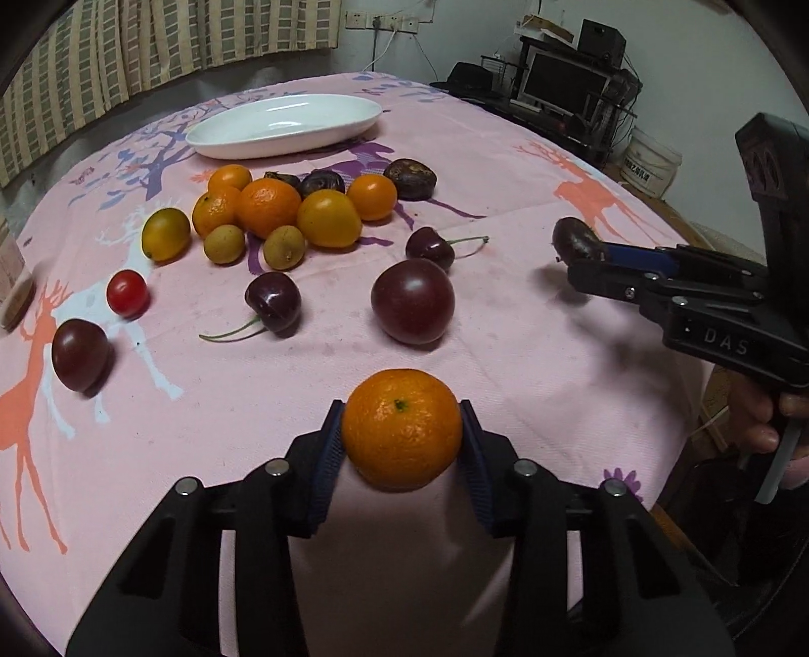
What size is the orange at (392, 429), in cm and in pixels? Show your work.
Actual size ~ 4.1 cm
Opposite edges: (341, 429), (461, 429)
Size in pixels = 461 - 341 = 120 px
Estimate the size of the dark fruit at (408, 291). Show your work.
Actual size ~ 3.8 cm
Opposite edges: (395, 264), (434, 340)
Size in pixels = sqrt((434 - 395)**2 + (340 - 264)**2) = 85 px
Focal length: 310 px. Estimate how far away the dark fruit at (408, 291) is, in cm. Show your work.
Depth = focal length * actual size / size in pixels = 310 * 3.8 / 85 = 13.9 cm
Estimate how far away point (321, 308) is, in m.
0.160
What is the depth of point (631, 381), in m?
0.137
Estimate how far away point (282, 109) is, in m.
0.368
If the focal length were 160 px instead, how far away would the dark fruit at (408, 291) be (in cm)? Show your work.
Depth = focal length * actual size / size in pixels = 160 * 3.8 / 85 = 7.2 cm
